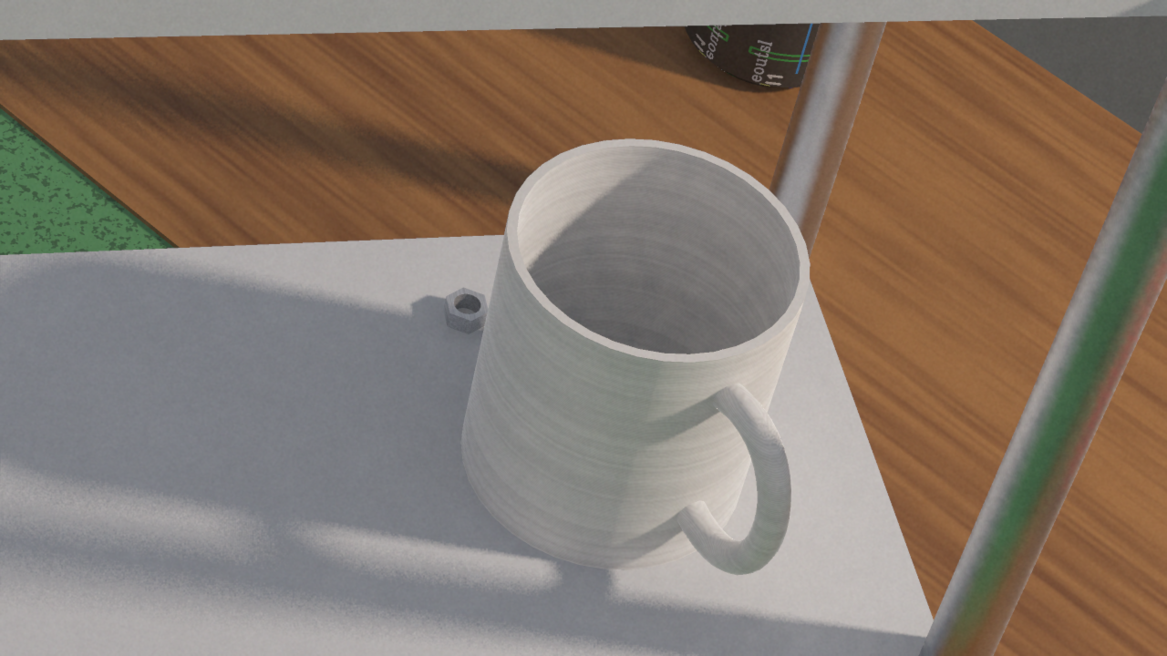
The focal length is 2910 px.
Operator: Let me know the depth of the mug at pixel (x=621, y=415). [m]
Robot: Roughly 0.835 m
Operator: Let me know the depth of the nut at pixel (x=467, y=302). [m]
Robot: Roughly 0.948 m
Operator: Let me know the depth of the spot at pixel (x=1144, y=82). [m]
Robot: Roughly 1.413 m
Operator: Let me know the depth of the spot at pixel (x=955, y=374). [m]
Robot: Roughly 0.986 m
Operator: Let me know the depth of the spot at pixel (x=494, y=105). [m]
Robot: Roughly 1.038 m
Operator: Let me know the depth of the spot at pixel (x=743, y=233). [m]
Robot: Roughly 0.885 m
Operator: Give the depth of the spot at pixel (x=881, y=378) relative to the camera. [m]
Robot: Roughly 0.979 m
